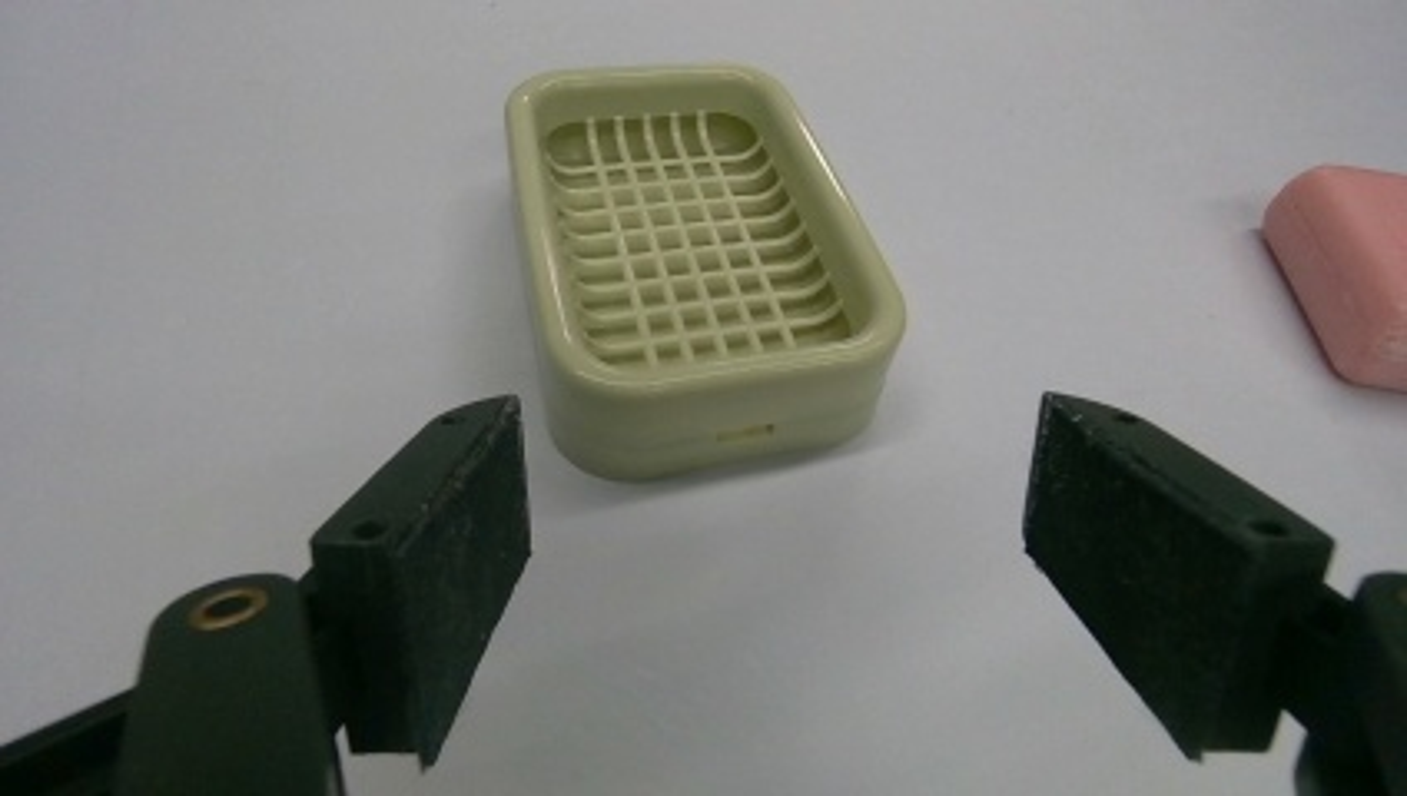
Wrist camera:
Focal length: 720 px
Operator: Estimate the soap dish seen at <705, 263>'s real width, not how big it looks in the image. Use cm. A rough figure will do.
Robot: 8cm.
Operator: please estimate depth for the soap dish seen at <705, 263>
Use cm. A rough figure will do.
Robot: 20cm.
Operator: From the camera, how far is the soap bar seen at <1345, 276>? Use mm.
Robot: 212mm.
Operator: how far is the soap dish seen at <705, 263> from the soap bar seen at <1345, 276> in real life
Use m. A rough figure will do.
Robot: 0.19m.
